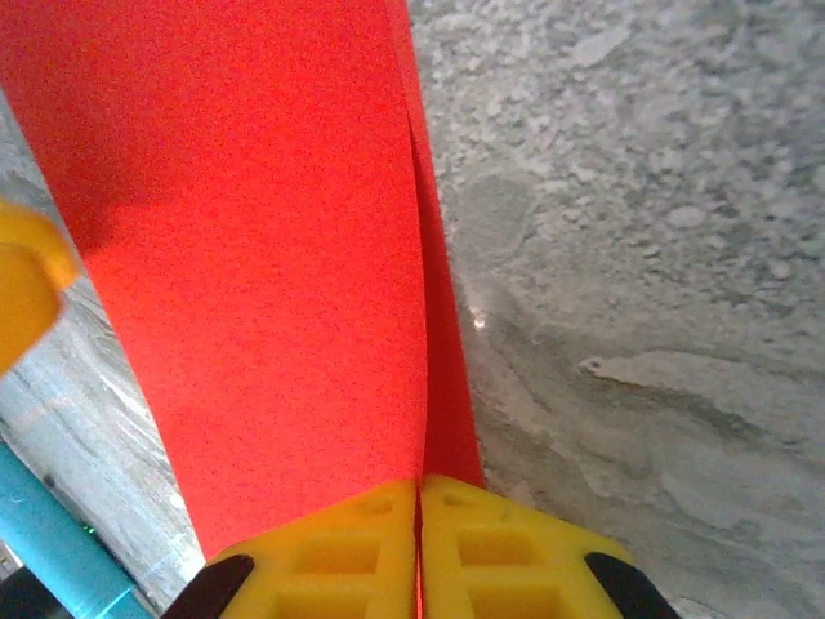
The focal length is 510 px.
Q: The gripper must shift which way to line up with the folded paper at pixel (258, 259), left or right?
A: Measured against the claw, the folded paper at pixel (258, 259) lies left.
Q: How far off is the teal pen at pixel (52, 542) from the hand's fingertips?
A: Right now, the teal pen at pixel (52, 542) is 33 cm from the gripper tips.
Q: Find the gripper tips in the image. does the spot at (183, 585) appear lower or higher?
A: The spot at (183, 585) is lower in the image.
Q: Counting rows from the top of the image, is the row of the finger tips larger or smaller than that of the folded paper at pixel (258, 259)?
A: The row number is larger for the finger tips.
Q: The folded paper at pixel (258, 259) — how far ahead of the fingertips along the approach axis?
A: Only counting the approach direction, the folded paper at pixel (258, 259) is forward of the fingertip plane by 2 cm.
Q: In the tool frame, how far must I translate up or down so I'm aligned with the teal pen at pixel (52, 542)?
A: In the gripper's frame, the vertical correction needed to align with the teal pen at pixel (52, 542) is 19 cm down.
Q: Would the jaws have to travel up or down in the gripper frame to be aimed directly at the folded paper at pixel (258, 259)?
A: For pointing at the folded paper at pixel (258, 259), the required vertical shift in the gripper's own frame is up.
